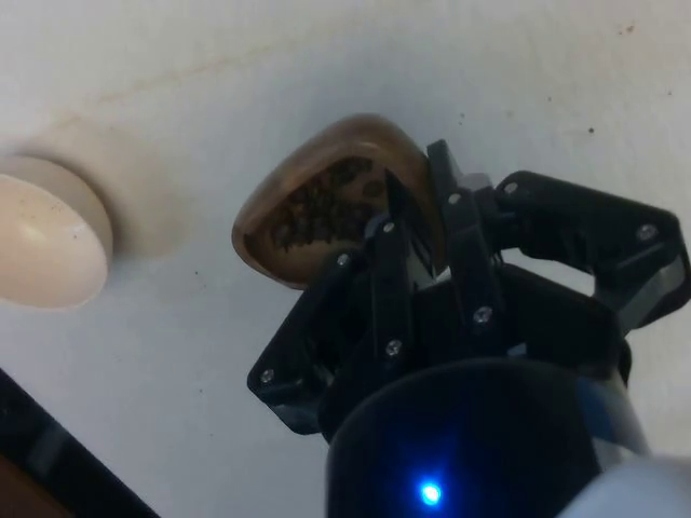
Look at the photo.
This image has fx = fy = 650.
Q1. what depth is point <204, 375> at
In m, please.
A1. 0.594

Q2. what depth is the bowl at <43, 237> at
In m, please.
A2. 0.500

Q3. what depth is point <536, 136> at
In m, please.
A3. 0.391

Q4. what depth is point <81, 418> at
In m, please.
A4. 0.675

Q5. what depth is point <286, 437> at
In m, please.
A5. 0.637

